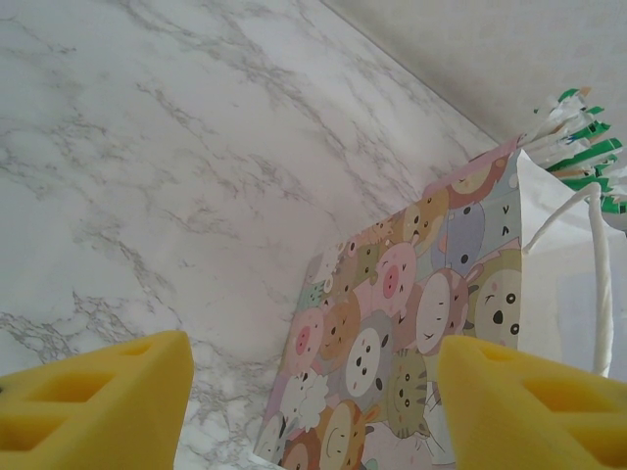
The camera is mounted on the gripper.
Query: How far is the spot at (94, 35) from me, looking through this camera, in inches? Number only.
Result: 15.8
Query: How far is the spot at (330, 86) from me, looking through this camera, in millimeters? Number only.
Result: 559
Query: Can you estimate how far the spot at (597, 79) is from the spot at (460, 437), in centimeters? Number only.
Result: 74.9
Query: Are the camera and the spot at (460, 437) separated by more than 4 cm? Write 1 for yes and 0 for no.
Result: 1
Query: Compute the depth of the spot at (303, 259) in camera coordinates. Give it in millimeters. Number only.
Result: 446
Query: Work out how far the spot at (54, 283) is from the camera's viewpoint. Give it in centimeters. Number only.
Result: 31.8
